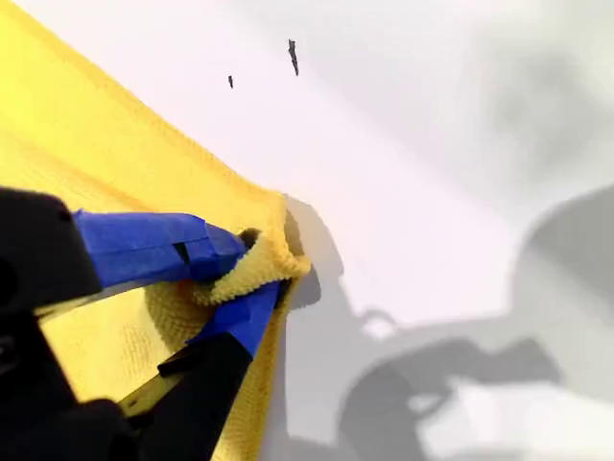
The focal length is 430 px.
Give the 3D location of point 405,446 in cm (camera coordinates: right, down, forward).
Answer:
(2.9, 6.7, 13.4)

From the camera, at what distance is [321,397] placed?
0.143 meters

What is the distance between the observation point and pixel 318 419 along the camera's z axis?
146mm

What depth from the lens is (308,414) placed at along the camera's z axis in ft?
0.482

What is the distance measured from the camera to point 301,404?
0.147 meters

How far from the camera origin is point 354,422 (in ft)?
0.460

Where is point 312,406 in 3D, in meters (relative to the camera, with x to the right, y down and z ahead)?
(0.001, 0.059, 0.146)

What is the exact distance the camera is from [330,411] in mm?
143

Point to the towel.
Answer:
(78, 162)

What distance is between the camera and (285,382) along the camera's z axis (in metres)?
0.147

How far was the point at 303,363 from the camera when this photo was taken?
14.3cm
